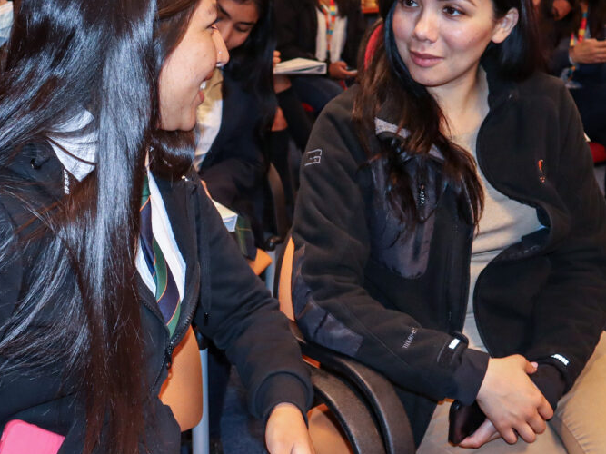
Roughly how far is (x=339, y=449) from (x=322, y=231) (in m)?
0.37

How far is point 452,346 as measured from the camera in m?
1.53

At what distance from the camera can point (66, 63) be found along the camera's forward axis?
1.03m

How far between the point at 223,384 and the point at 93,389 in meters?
1.27

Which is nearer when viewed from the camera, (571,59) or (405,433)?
(405,433)

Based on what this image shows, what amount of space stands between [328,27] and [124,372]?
3988mm

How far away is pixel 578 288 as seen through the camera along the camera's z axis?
1.75 m

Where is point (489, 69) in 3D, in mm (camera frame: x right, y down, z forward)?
(355, -301, 1792)

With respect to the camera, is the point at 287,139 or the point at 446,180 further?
the point at 287,139

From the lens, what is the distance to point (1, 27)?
221cm

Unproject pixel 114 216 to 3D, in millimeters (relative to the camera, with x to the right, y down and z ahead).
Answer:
(-216, -12, 1059)

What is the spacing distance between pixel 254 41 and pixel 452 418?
1.59 metres

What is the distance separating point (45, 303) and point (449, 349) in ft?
2.36

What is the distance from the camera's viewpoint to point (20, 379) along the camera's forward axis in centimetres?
107

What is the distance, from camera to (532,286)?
174 cm

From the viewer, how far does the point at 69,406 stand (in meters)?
1.12

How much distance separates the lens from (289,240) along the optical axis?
1715mm

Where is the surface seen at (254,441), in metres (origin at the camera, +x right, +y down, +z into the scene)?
(-0.13, 0.59, 2.52)

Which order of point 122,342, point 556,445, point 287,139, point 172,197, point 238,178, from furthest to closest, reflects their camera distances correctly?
point 287,139, point 238,178, point 556,445, point 172,197, point 122,342

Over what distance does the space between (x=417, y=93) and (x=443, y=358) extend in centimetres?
50

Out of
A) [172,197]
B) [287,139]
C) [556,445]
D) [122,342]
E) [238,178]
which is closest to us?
[122,342]

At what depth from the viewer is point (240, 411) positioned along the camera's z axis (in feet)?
8.79

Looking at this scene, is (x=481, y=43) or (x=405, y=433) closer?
(x=405, y=433)
